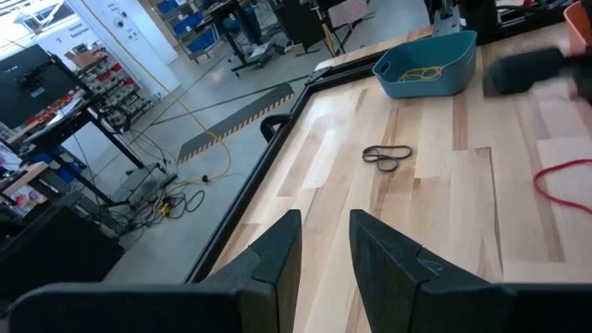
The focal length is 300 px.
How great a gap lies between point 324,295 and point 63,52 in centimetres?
605.2

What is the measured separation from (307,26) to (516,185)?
359.9cm

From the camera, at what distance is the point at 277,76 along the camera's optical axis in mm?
3820

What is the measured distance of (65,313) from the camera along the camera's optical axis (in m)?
0.036

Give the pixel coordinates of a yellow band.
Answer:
(425, 72)

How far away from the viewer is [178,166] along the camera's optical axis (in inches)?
124.52

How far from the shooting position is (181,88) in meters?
5.714

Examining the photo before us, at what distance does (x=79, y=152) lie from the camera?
365.2cm

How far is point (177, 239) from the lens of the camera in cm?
215.5

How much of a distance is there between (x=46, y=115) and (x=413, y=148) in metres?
3.079

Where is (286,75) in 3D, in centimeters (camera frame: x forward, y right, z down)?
(367.3, -15.1, -115.2)

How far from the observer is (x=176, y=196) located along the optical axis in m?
2.677

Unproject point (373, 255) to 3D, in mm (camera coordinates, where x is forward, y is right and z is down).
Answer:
(80, 20, 23)

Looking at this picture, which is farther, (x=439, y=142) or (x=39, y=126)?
(x=39, y=126)

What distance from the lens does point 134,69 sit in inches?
215.10

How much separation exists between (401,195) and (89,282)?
2561 millimetres

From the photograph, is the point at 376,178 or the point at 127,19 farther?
the point at 127,19

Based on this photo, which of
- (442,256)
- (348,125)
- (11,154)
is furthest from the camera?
(11,154)
